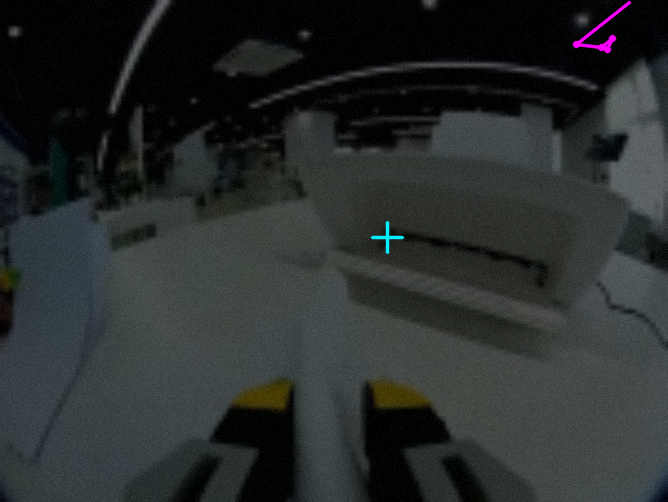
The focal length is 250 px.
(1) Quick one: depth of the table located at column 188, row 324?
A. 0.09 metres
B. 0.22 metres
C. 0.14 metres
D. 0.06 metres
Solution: B
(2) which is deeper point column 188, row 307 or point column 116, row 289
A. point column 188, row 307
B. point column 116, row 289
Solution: B
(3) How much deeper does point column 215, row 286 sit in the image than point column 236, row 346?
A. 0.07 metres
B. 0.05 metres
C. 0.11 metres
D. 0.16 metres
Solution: C
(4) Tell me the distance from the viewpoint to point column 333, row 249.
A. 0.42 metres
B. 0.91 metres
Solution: A
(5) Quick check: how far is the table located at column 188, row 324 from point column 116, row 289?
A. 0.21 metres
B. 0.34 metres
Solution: A
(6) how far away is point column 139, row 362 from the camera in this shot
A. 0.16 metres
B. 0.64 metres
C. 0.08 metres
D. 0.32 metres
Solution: A
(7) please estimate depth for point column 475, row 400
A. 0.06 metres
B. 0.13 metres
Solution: B
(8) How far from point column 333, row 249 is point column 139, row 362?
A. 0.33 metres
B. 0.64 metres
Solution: A
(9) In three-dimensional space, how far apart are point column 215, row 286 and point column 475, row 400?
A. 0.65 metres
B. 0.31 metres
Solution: B
